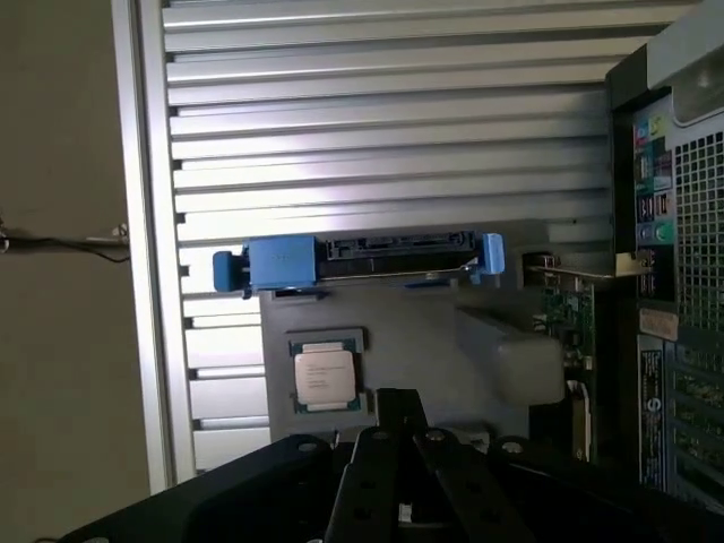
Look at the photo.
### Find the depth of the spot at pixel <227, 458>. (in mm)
The spot at pixel <227, 458> appears at a camera distance of 337mm.

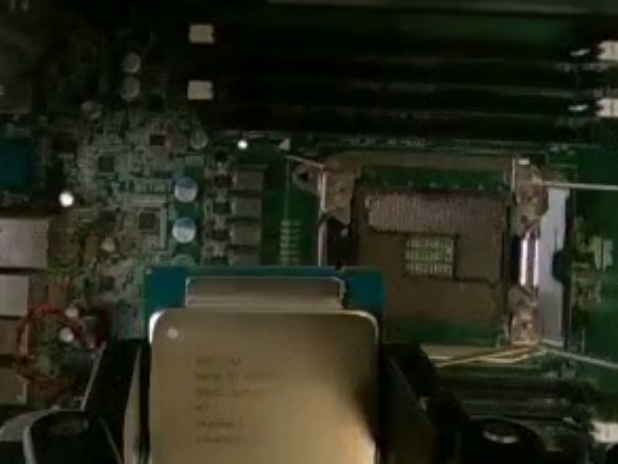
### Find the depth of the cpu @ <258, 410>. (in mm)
The cpu @ <258, 410> appears at a camera distance of 141mm.

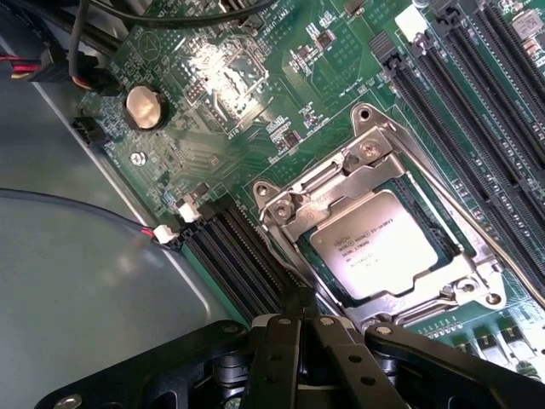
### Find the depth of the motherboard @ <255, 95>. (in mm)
The motherboard @ <255, 95> appears at a camera distance of 147mm.

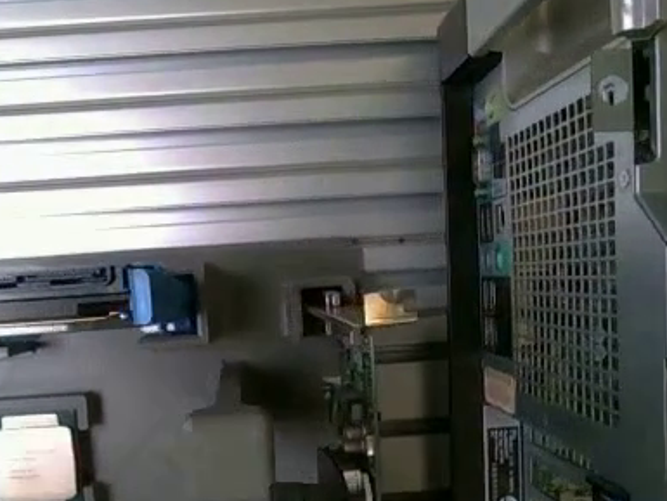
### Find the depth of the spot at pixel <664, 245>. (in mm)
The spot at pixel <664, 245> appears at a camera distance of 199mm.

